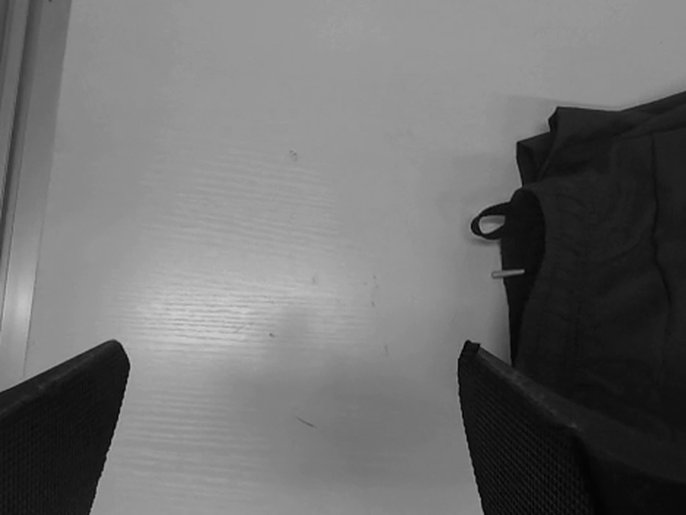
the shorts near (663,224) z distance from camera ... 36.0 cm
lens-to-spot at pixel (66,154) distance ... 36.4 cm
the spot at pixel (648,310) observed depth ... 34.2 cm
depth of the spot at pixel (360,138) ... 38.3 cm
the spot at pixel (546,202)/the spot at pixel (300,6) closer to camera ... the spot at pixel (546,202)
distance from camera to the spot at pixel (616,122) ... 37.3 cm
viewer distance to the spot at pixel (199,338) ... 35.3 cm
